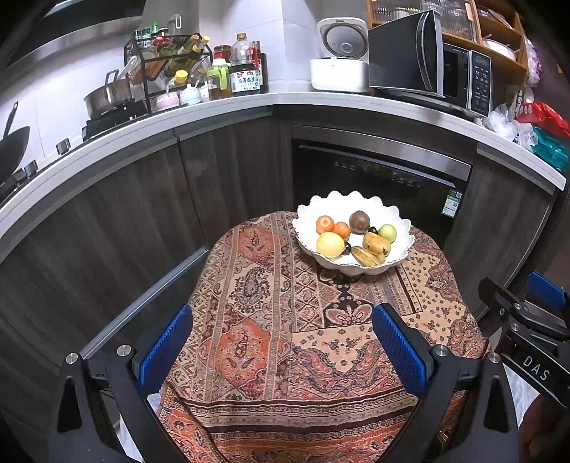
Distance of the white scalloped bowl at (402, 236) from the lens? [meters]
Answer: 0.470 m
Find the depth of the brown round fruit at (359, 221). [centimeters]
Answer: 51.4 cm
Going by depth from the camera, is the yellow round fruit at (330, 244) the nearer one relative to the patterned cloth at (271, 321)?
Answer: No
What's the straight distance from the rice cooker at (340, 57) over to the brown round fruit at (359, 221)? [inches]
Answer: 27.5 in
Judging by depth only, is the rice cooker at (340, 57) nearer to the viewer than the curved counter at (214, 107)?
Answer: No
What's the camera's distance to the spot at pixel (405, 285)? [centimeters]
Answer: 41.1 cm
